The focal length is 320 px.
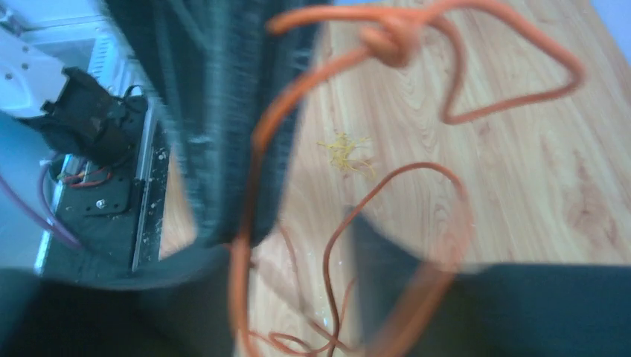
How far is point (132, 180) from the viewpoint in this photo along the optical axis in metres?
0.460

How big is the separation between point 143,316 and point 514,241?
17.37 inches

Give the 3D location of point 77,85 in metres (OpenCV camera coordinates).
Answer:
(-0.270, -0.104, 0.363)

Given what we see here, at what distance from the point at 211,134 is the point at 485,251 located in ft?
1.365

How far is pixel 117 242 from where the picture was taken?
0.426 meters

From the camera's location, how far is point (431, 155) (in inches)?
17.51

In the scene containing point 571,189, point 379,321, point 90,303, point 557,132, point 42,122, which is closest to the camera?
point 90,303

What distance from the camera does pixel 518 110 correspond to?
1.516 feet

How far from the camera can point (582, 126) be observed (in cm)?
44.3

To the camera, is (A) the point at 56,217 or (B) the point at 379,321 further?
(A) the point at 56,217

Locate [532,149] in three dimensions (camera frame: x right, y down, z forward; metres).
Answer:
(0.303, -0.037, 0.436)

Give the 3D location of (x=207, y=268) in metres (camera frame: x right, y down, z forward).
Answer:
(-0.026, 0.023, 0.079)

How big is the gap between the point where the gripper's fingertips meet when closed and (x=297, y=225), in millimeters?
275

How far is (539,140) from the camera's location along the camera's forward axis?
0.440 meters

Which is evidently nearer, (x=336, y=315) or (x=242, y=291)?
(x=242, y=291)

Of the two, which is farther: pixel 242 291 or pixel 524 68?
pixel 524 68

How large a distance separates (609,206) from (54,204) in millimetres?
745

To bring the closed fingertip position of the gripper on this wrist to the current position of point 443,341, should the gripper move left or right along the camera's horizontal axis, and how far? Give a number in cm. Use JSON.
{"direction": "right", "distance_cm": 2.4}

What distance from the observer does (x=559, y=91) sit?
1.532ft

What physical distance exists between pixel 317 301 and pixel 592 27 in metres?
0.607

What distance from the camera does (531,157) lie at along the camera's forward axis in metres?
0.431

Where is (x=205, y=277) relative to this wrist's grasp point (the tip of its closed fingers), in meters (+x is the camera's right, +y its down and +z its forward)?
(-0.020, 0.006, -0.073)

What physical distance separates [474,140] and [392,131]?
11.4 cm

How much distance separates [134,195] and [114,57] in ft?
0.921

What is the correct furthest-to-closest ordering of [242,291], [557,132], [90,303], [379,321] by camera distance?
[557,132]
[242,291]
[379,321]
[90,303]

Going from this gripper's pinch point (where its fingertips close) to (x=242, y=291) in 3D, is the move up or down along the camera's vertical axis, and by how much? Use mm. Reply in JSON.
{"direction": "down", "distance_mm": 23}

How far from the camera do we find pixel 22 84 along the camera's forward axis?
0.314 m
